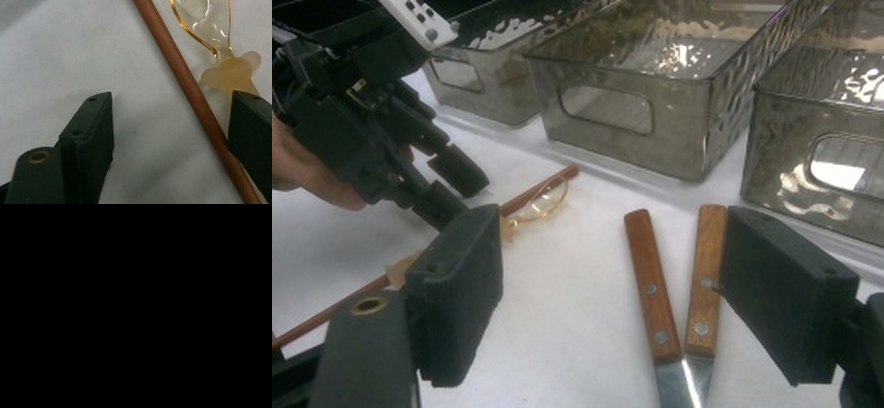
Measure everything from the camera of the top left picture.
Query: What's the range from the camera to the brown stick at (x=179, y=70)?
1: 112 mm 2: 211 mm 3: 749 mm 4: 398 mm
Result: 1: 112 mm
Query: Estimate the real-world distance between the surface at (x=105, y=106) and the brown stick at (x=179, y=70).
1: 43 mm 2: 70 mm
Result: 1: 43 mm
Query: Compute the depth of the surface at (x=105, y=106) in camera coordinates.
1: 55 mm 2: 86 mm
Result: 2: 86 mm
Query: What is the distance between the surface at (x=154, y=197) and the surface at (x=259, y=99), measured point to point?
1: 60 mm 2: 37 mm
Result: 1: 60 mm
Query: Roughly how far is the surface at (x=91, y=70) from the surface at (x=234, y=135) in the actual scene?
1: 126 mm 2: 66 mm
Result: 2: 66 mm
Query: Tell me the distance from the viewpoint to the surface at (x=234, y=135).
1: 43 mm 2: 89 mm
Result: 2: 89 mm
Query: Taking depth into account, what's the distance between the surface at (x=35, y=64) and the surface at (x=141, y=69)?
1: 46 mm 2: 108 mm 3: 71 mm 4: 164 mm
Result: 1: 46 mm
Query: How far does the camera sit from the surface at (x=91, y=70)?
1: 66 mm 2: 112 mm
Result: 2: 112 mm
